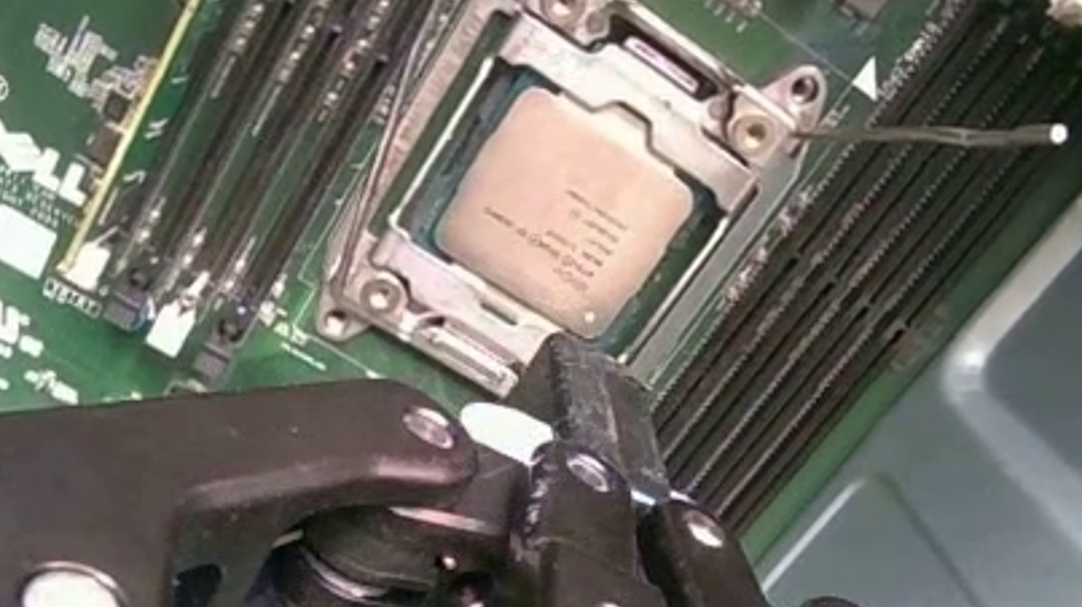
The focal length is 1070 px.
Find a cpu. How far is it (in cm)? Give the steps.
Position in the image: (575, 224)
Edges: (479, 150), (659, 263)
Apparent size = sqrt((659 - 479)^2 + (263 - 150)^2) = 213 px
Physical size: about 4.5 cm
Depth = focal length * physical size / apparent size = 1070 * 4.5 / 213 = 22.6 cm
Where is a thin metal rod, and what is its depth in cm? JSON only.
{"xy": [965, 135], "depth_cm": 17.0}
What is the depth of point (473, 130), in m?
0.219
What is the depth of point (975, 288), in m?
0.239
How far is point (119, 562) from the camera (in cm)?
7.4
